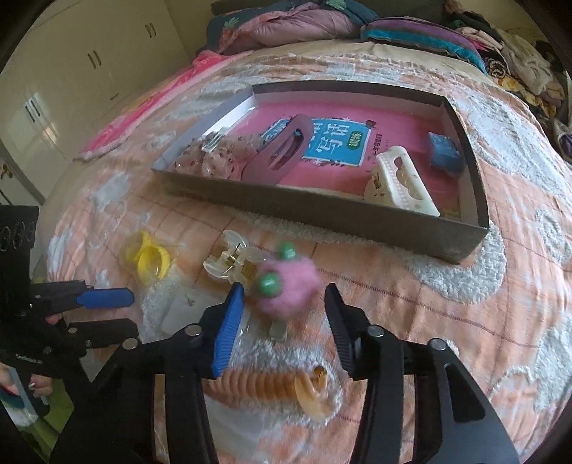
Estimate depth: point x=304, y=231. 0.159 meters
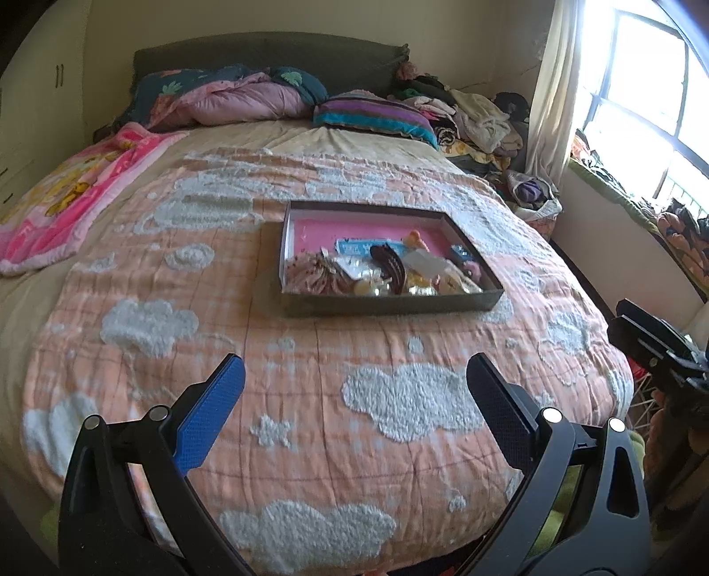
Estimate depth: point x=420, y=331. 0.321 meters
